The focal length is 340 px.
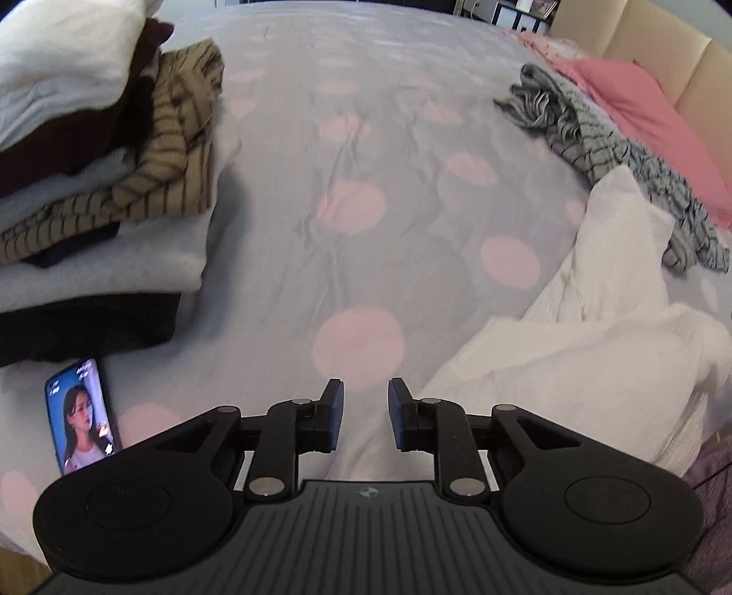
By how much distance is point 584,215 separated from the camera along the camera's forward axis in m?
0.399

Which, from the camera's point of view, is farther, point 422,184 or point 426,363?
point 422,184

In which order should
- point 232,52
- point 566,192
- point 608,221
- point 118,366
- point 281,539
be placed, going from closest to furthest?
1. point 281,539
2. point 118,366
3. point 608,221
4. point 566,192
5. point 232,52

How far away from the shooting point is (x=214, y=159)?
0.212 meters

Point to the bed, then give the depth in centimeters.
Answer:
(366, 137), 41.1 centimeters

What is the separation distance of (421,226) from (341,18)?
3.244ft

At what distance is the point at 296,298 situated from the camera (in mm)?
281

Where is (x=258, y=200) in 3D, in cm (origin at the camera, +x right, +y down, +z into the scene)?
(-11.1, -10.9, 33.0)

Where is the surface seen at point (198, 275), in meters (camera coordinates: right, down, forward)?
(-0.112, -0.021, 0.208)

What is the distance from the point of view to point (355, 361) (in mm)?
262

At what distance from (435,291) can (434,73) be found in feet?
1.849

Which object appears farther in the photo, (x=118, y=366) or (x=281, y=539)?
(x=118, y=366)

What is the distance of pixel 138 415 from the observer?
0.214m

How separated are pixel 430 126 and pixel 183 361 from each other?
446 millimetres

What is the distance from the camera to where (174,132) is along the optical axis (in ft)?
0.531

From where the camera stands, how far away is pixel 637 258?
0.340m

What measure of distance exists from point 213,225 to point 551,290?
1.140 ft

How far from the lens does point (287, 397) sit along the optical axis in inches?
9.47
